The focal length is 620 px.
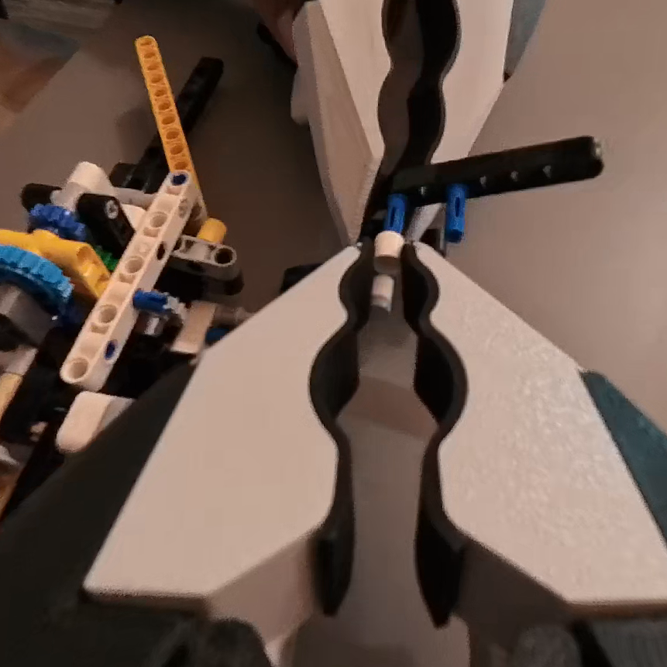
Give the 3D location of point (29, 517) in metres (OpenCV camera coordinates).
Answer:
(-0.034, 0.021, 0.077)

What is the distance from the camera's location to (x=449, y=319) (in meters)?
0.104

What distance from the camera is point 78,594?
6.8 cm

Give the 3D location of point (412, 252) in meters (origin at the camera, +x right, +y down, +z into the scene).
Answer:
(0.017, -0.017, 0.126)

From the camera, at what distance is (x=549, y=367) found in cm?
9.2

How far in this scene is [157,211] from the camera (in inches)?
7.21

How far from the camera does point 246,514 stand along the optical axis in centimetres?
7.5

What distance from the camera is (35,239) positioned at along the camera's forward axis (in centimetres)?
16.2

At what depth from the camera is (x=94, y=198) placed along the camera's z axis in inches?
6.55

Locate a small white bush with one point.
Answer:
(386, 259)

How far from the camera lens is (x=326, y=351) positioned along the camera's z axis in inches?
3.87
